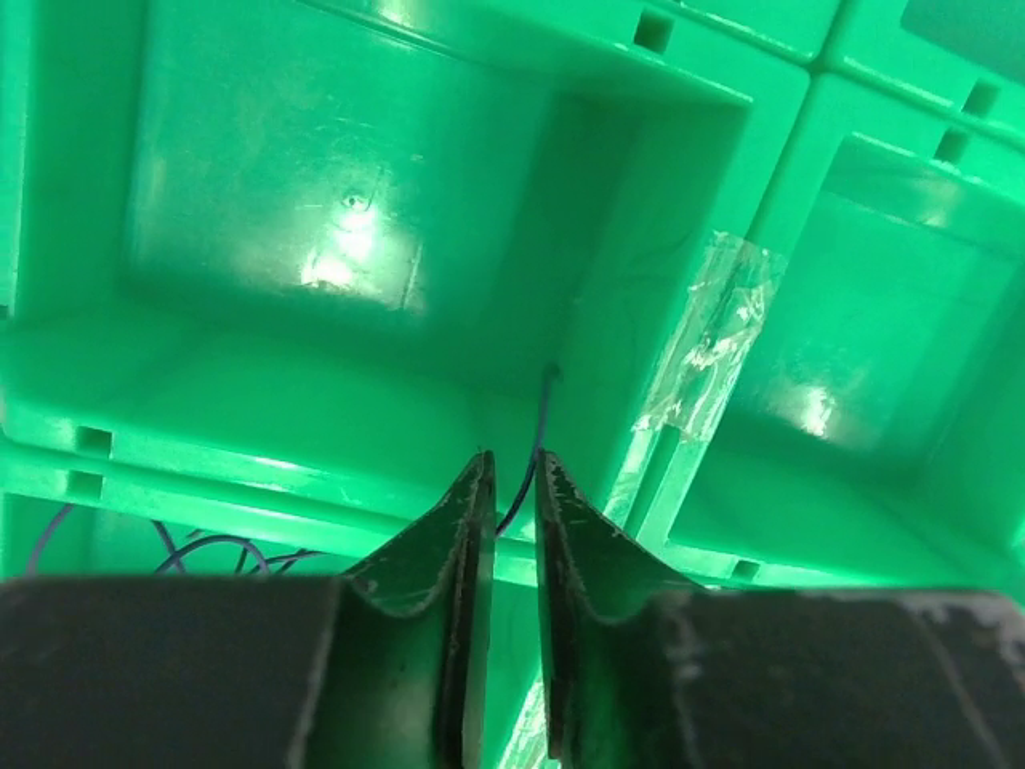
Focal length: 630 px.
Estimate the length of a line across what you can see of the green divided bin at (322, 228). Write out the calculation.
Physical span: about 16.3 cm
Opposite edges: (15, 273), (692, 273)
Apparent span = 692 - 15 = 677 px
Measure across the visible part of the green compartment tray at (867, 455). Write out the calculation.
Physical span: about 11.3 cm
Opposite edges: (826, 571), (989, 139)
Apparent span = sqrt((989 - 826)^2 + (571 - 139)^2) = 462 px
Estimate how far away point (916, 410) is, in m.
0.247
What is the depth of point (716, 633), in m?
0.032
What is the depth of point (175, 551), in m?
0.226
